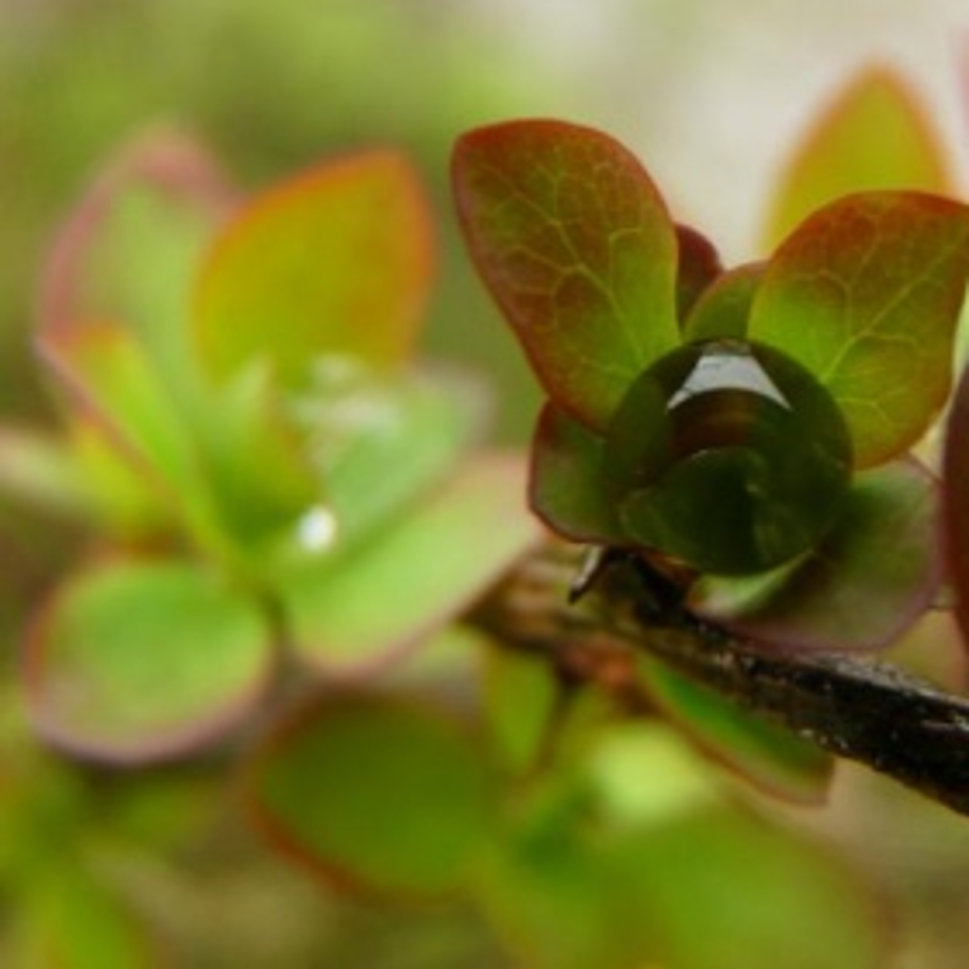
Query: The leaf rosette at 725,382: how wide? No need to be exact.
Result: Around 1 centimetre.
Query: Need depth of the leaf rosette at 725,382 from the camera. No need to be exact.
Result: Around 6 centimetres.
